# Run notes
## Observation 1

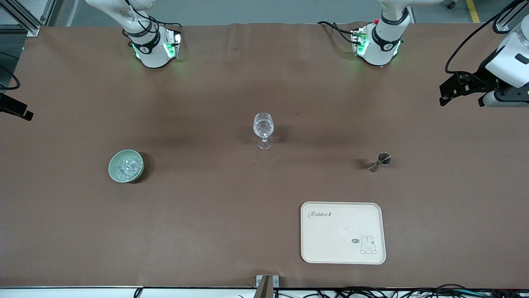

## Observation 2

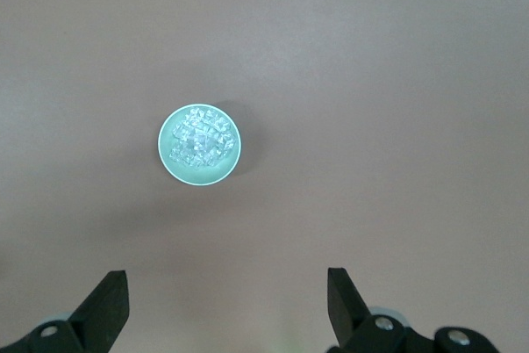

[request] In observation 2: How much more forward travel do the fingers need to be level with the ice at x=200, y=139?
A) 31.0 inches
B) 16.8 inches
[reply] B
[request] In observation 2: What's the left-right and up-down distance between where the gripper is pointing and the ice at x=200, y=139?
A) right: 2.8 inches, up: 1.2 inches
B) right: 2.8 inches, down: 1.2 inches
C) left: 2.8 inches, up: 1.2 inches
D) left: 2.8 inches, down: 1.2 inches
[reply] C
